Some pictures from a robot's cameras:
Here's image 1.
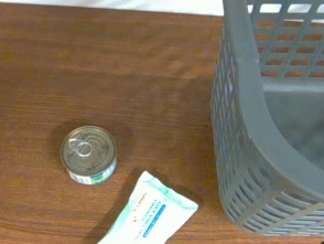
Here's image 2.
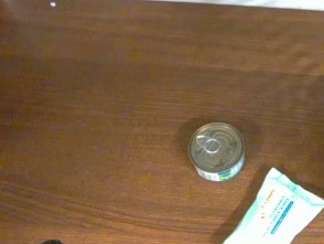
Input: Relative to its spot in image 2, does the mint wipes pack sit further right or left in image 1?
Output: Left.
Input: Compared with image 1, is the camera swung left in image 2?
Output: Yes.
